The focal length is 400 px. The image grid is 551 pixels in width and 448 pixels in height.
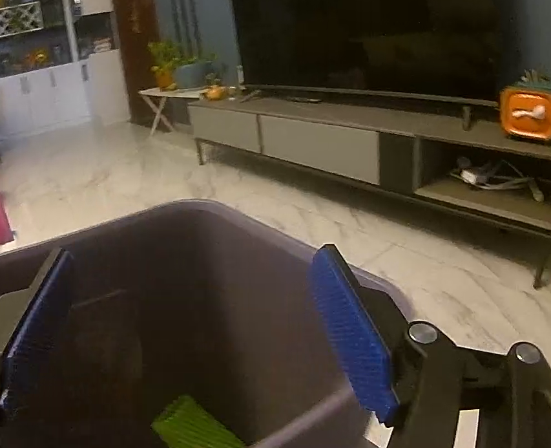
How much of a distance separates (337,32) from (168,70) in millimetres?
1362

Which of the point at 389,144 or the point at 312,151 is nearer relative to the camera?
the point at 389,144

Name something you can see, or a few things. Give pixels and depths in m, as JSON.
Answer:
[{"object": "bin", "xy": [194, 236], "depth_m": 0.315}]

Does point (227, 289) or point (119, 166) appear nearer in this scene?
point (227, 289)

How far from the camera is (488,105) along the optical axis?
1.14 meters

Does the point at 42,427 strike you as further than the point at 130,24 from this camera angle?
No

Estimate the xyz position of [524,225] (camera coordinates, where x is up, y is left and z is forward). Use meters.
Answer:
(-0.036, -0.693, 0.950)

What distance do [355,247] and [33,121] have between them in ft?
13.58

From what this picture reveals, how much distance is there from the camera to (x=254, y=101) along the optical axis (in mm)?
1969

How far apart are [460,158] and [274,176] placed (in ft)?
3.26

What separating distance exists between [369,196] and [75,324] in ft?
4.90

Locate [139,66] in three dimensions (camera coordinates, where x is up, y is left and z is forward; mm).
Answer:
(1529, 1300, 3518)

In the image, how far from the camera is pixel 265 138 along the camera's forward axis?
173.9 cm

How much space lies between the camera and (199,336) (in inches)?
13.57

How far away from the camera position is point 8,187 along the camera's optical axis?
7.625ft

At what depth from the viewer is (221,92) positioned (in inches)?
82.84

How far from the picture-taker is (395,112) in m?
1.41

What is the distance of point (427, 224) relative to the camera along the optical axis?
137.4 centimetres
